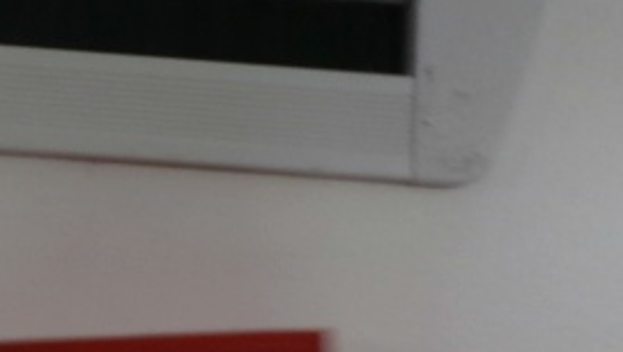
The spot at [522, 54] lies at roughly 0.162 m from the camera.
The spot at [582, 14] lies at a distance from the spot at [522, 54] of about 0.010 m.
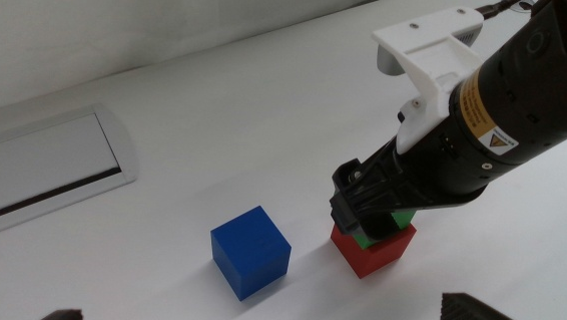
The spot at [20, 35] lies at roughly 0.453 m from the camera.
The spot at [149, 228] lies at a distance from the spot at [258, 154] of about 0.131 m.
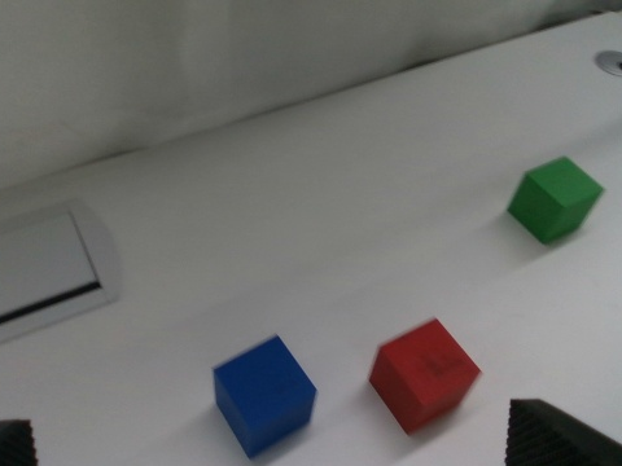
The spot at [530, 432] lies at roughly 0.103 m from the camera.
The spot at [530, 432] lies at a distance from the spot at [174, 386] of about 0.348 m.
